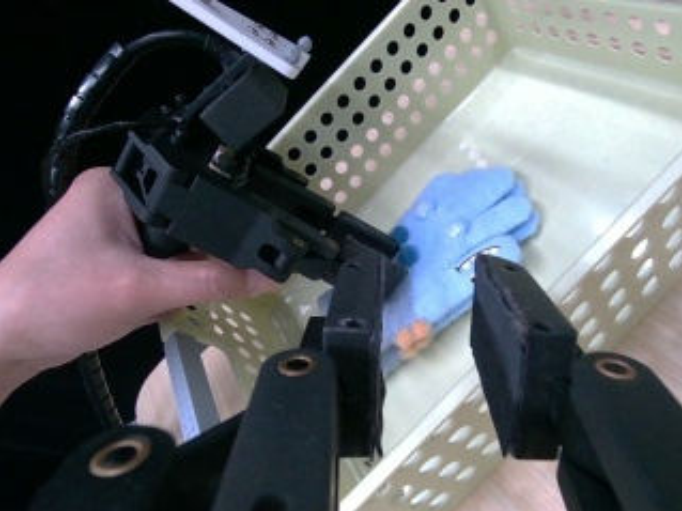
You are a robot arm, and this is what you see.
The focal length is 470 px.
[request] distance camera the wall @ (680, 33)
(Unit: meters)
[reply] Looks like 0.201 meters.
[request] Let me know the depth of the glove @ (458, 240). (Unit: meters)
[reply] 0.243 meters or so.
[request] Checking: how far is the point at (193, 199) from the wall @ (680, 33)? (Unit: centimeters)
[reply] My estimate is 23.0 centimeters.
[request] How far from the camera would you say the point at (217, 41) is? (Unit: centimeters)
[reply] Roughly 18.4 centimeters.
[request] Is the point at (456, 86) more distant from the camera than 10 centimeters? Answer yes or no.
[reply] yes
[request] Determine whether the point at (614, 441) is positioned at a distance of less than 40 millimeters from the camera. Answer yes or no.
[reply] no
